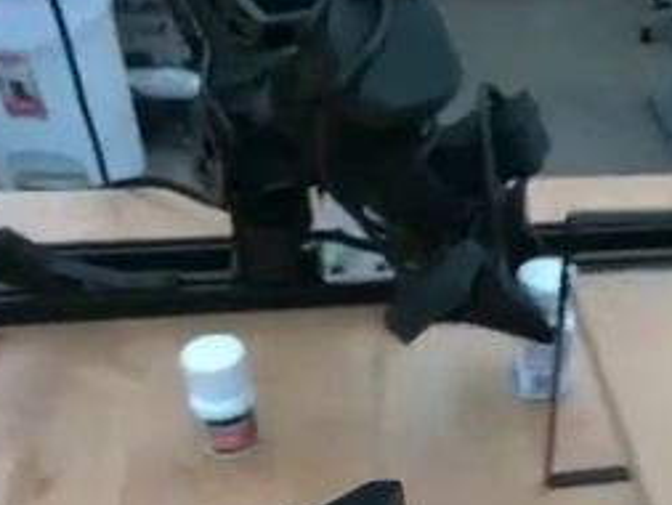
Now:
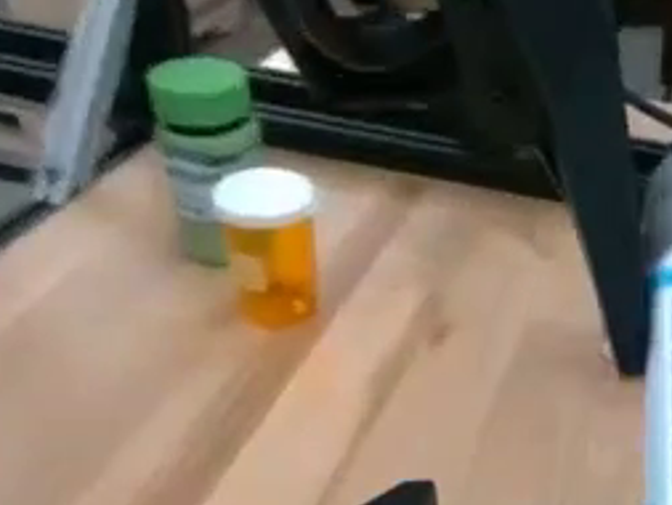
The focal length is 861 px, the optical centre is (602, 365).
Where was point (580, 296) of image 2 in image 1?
[176, 406]
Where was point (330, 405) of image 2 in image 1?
out of view
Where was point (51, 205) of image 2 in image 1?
out of view
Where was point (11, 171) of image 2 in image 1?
out of view
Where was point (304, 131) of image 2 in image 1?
out of view
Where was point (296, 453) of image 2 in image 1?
out of view
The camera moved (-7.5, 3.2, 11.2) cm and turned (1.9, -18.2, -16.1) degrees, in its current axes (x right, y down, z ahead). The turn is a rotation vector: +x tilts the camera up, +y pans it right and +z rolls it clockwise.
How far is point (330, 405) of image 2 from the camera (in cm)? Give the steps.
Same point in image 1: out of view, so can't triangulate
Depth ~ 38.6 cm
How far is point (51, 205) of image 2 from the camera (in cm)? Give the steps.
Same point in image 1: out of view, so can't triangulate
Depth ~ 48.0 cm
